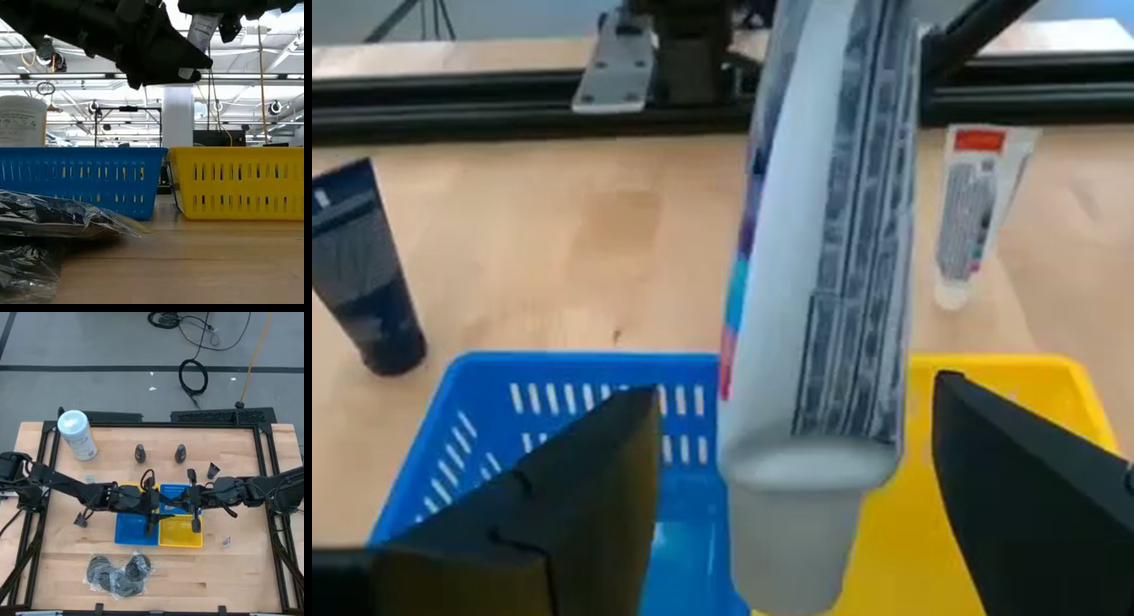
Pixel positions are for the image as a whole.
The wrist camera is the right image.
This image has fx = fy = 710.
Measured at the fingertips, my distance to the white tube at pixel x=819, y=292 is 0.046 m.
